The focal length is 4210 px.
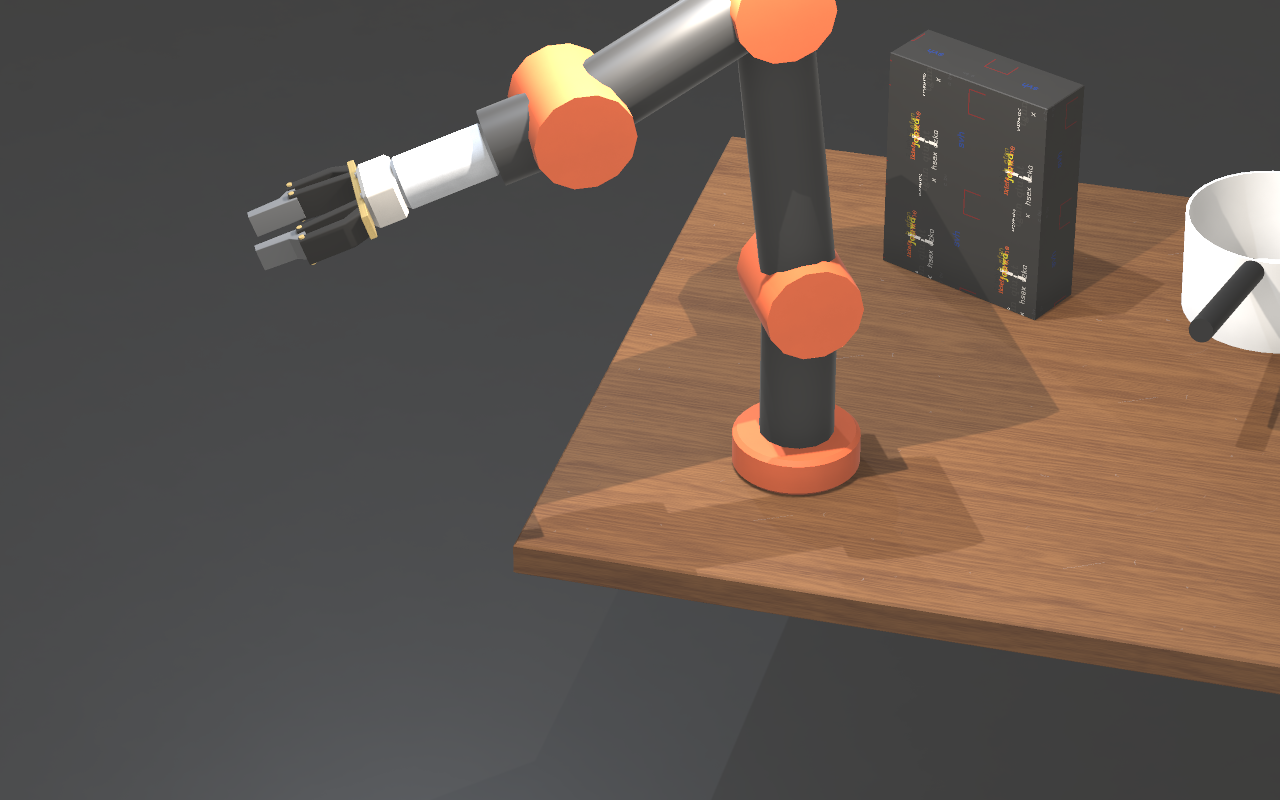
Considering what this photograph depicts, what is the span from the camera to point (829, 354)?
3.565 metres

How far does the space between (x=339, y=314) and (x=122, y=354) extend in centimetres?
26.8

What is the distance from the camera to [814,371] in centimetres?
356.2

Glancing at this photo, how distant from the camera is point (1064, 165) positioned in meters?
3.787

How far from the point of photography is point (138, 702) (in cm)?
440.5

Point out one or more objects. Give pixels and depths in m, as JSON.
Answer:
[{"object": "box", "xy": [982, 173], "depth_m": 3.808}]

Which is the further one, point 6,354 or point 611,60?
point 6,354

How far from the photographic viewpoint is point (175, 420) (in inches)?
191.53

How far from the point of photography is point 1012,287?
3844 millimetres

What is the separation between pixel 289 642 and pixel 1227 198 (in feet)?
3.896

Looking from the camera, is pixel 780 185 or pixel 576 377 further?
pixel 576 377

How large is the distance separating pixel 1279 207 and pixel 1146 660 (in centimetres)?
64.0

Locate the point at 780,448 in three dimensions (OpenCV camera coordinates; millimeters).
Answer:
(120, 42, 3601)

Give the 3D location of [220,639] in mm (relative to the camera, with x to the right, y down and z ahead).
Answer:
(-449, 256, 4500)

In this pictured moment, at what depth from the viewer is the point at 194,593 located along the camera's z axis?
4.572 m

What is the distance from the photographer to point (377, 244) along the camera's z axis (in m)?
5.204

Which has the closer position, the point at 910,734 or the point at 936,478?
the point at 936,478

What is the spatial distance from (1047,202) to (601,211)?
1.545 m
